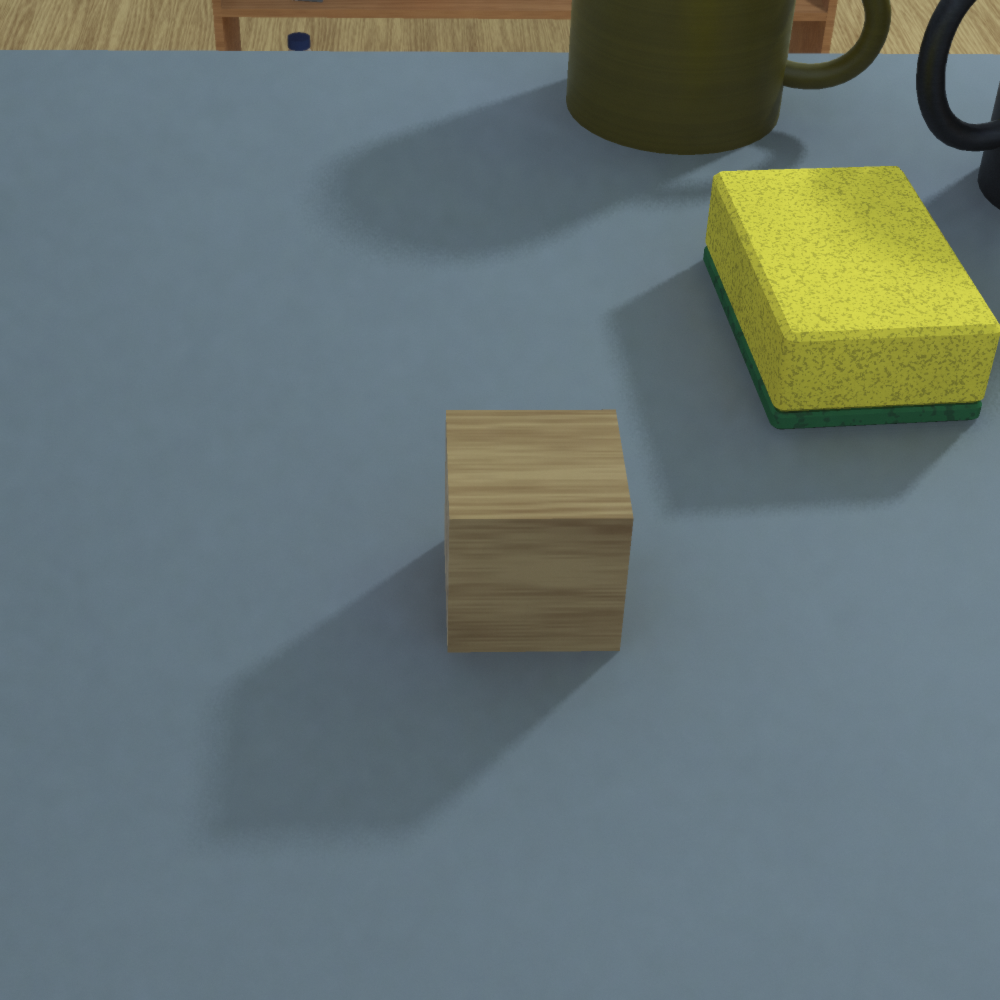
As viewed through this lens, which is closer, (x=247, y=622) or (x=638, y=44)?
(x=247, y=622)

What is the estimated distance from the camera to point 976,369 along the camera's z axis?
1.663ft

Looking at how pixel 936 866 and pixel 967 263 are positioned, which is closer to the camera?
pixel 936 866

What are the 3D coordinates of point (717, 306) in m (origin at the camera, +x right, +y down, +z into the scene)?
(0.073, -0.065, 0.567)

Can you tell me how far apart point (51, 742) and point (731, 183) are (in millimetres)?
291

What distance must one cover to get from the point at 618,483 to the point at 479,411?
0.148 ft

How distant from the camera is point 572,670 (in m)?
0.431

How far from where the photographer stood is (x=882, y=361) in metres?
0.501

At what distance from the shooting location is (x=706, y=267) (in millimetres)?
584

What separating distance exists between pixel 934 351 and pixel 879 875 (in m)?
0.180

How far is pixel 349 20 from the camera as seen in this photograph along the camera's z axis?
2.659 meters

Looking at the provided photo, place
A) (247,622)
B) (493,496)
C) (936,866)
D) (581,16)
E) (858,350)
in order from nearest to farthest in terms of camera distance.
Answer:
1. (936,866)
2. (493,496)
3. (247,622)
4. (858,350)
5. (581,16)

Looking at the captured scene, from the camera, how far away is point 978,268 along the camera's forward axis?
0.591 metres

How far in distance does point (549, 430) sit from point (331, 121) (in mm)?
274

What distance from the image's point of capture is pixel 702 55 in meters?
0.625

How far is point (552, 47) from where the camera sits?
2.603 meters

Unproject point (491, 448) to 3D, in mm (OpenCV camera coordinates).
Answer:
(-2, -13, 429)
